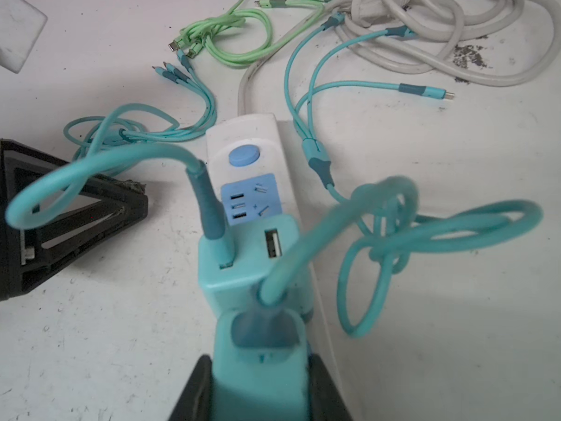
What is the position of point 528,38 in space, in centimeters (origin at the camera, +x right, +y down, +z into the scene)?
(20.1, -13.2, 26.0)

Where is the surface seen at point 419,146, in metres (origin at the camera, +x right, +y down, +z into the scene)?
(0.095, -0.042, 0.221)

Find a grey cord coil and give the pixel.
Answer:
(466,28)

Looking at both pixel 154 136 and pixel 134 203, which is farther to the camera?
pixel 154 136

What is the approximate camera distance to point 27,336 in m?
0.188

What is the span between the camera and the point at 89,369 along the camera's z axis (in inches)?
6.89

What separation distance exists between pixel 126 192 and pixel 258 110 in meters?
0.126

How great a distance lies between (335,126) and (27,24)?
195mm

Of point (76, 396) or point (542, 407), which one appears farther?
point (76, 396)

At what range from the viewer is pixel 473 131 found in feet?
0.727

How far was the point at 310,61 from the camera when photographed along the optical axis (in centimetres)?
28.3

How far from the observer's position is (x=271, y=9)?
33.9 cm

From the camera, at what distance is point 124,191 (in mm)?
187

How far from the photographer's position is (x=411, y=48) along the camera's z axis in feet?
0.826

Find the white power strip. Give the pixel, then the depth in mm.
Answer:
(250, 135), 201 mm

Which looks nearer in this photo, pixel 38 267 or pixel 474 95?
pixel 38 267

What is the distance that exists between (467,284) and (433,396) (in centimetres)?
5.6

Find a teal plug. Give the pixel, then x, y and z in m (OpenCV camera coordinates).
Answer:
(261,404), at (-0.004, 0.041, 0.073)

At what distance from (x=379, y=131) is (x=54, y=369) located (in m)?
0.253

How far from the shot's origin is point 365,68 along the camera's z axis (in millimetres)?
268
